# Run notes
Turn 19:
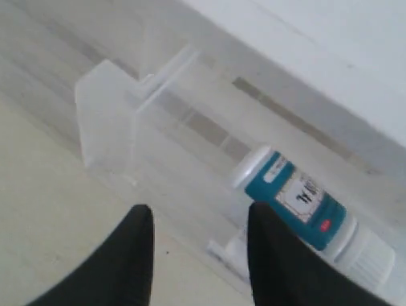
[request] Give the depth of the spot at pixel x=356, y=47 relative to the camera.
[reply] About 14.7 cm.
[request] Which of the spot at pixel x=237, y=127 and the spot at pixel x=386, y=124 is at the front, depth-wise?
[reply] Closer: the spot at pixel x=386, y=124
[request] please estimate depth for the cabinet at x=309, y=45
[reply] Somewhere near 14.3 cm.
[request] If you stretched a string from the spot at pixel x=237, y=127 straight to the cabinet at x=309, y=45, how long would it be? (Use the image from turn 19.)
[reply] I get 6.5 cm.
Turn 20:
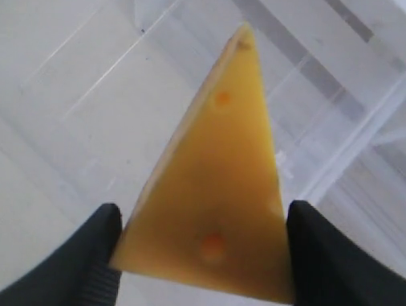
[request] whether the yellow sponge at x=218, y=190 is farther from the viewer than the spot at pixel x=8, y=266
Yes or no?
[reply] No
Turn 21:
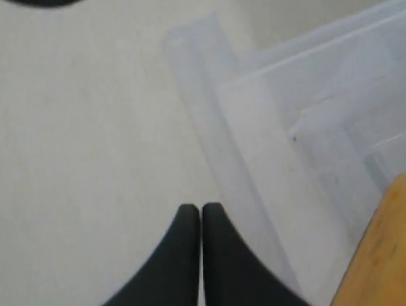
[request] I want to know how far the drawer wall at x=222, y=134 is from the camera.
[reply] About 32.4 cm from the camera.
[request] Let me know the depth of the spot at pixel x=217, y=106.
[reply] Its depth is about 33.0 cm.
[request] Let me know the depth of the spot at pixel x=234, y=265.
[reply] Around 8.4 cm.
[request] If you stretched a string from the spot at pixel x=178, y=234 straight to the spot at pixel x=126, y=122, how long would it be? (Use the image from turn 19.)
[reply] Straight line: 12.9 cm.
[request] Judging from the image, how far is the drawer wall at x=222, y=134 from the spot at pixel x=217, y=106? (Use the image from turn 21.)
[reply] Straight line: 2.4 cm.
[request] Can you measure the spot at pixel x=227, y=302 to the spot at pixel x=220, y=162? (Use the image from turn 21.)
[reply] roughly 24.6 cm
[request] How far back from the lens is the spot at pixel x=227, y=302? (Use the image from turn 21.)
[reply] 7.2 cm or so.
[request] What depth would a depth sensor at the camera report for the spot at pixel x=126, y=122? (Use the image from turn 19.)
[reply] Depth: 25.6 cm.
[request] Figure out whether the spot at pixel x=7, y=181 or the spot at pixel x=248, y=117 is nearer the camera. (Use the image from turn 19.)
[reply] the spot at pixel x=248, y=117
